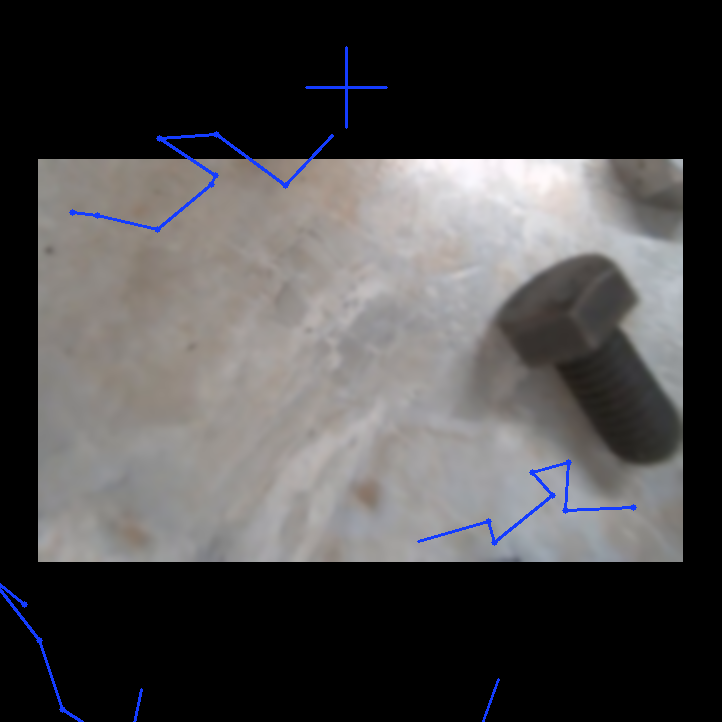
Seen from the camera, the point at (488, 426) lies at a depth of 9.2 cm.
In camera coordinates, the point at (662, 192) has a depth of 9.8 cm.
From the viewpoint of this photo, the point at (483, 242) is 9.6 cm away.
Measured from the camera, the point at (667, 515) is 9.7 cm away.
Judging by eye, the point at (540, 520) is 9.3 cm from the camera.
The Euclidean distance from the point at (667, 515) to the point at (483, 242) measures 6.1 cm.
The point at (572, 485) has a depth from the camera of 9.4 cm.
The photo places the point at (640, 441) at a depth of 8.6 cm.
